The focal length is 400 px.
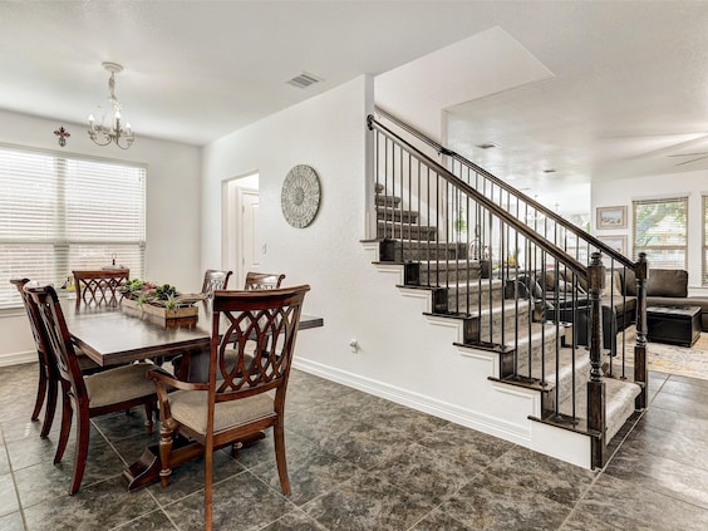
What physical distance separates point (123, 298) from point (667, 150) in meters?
7.36

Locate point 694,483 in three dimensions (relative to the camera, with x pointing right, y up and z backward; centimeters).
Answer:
(179, -114, -205)

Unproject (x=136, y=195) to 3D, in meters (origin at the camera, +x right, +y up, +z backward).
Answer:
(-2.85, 0.92, -5.27)

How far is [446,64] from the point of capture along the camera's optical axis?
371cm

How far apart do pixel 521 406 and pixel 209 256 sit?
4616mm

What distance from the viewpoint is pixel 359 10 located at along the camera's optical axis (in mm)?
2557

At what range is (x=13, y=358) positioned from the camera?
173 inches

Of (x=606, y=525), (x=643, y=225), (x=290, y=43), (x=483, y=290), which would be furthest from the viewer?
(x=643, y=225)

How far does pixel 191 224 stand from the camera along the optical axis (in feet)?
19.1

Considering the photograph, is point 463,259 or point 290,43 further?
point 463,259

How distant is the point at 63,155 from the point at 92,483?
13.5 feet

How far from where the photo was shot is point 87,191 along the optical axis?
16.1 feet

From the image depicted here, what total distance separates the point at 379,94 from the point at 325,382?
134 inches

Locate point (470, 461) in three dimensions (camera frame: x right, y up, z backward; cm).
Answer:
(68, -114, -230)

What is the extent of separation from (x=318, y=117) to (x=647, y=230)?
7473mm

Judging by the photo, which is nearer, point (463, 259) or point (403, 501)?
point (403, 501)

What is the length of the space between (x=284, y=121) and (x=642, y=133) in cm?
459

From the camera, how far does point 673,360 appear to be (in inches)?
173

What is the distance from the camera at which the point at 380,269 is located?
11.1 feet

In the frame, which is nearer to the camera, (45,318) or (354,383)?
(45,318)

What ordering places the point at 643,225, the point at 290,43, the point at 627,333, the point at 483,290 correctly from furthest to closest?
the point at 643,225
the point at 627,333
the point at 483,290
the point at 290,43

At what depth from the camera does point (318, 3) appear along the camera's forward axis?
2.49 meters

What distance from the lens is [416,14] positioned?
102 inches
